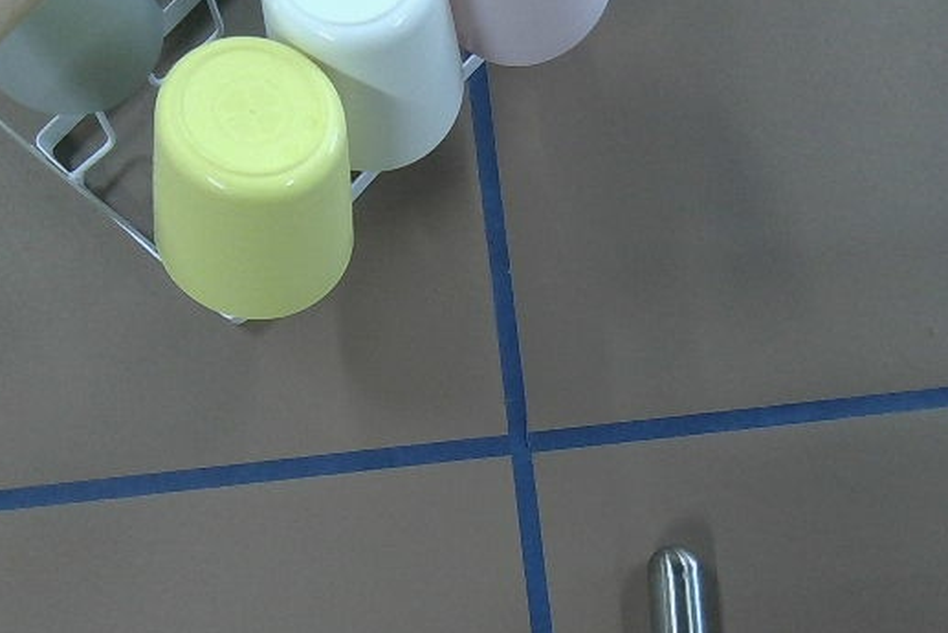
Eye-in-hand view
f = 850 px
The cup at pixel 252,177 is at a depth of 10.1 in.
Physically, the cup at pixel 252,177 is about 3.8 in in length.
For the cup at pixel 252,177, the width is 2.4 in.
